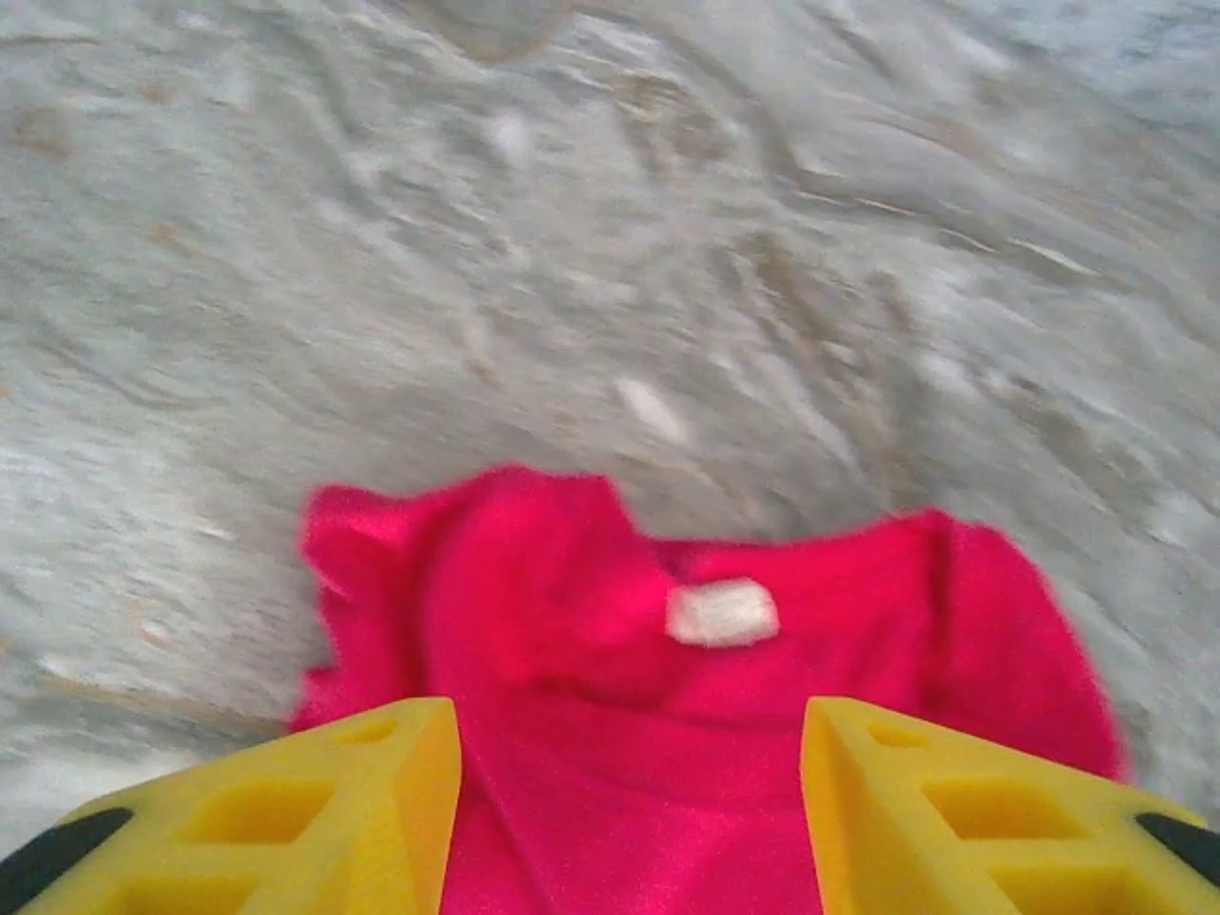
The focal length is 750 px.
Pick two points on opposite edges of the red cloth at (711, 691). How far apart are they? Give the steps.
Physical span ≈ 24.2 cm
Opposite edges: (307, 691), (1098, 691)
Span in pixels = 1098 - 307 = 791 px
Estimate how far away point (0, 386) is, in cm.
19.4
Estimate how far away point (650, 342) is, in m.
0.279
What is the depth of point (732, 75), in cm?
31.9
